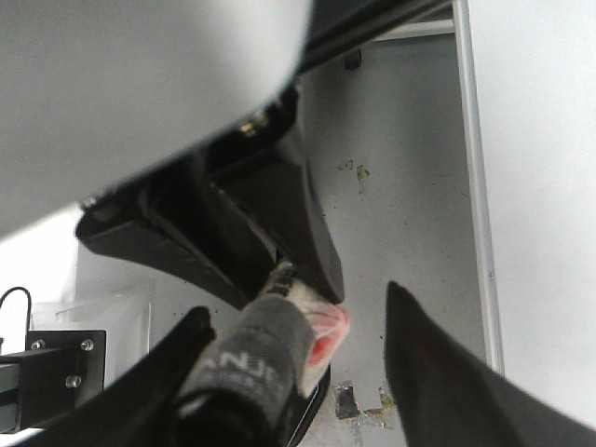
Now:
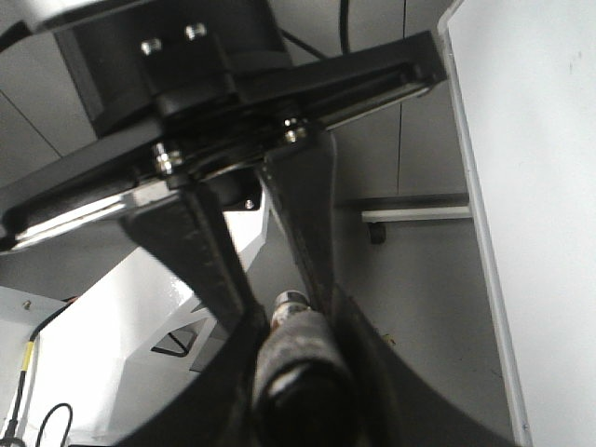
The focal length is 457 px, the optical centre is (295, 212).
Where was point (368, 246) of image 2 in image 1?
[342, 74]
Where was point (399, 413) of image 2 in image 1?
on the gripper
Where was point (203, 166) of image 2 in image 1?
moved
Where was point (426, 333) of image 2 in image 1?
[399, 162]
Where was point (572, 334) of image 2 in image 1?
[551, 186]
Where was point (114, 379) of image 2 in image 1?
[71, 252]
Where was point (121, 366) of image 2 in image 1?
[76, 239]
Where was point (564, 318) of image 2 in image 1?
[546, 168]
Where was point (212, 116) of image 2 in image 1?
moved
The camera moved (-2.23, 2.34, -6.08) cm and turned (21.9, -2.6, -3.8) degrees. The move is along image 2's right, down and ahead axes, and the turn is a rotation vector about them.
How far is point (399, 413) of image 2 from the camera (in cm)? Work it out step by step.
Match in image 1: it moves with the camera, so can't triangulate
Depth by eye: about 6.7 cm
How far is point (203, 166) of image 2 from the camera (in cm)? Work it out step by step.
Match in image 1: it moved, so can't triangulate
Depth by eye: about 14.3 cm
